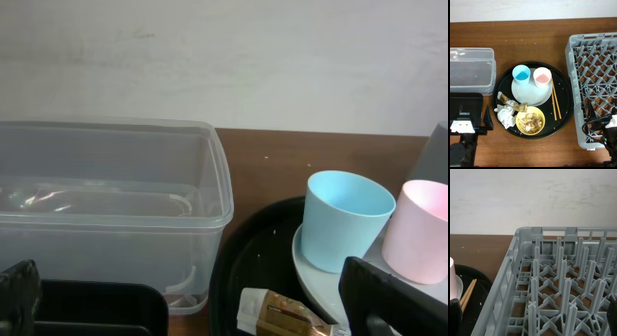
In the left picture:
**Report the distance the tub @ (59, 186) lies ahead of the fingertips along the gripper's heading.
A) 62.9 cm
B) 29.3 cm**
B)

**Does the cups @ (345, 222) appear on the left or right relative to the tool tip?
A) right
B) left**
A)

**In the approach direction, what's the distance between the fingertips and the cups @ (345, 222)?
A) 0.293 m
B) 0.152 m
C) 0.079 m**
B)

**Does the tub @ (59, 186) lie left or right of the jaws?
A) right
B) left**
B)

